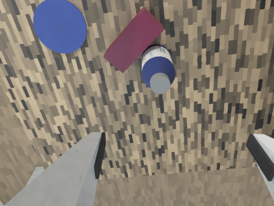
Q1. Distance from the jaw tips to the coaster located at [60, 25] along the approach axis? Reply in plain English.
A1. Along the gripper's pointing direction, the coaster located at [60, 25] lies ahead of the fingertips by 0.32 metres.

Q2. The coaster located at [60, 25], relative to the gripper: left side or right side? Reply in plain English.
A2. Measured against the claw, the coaster located at [60, 25] lies left.

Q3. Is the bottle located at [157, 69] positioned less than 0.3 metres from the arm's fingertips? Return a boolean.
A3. true

